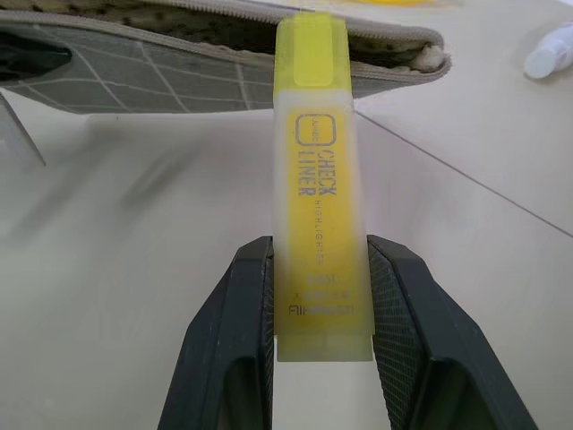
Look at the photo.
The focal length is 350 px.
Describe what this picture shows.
A gripper holds a yellow highlighter upright in the frame above a pale surface, with a zippered pouch behind it.
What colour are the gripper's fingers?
Black or dark grey
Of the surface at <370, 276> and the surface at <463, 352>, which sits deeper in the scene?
surface at <370, 276>
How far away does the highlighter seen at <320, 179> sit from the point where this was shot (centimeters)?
9
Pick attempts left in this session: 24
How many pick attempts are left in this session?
24 pick attempts
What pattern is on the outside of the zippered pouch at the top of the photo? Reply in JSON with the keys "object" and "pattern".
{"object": "zippered pouch", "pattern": "grid of light lines"}
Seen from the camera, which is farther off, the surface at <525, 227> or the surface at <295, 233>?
surface at <525, 227>
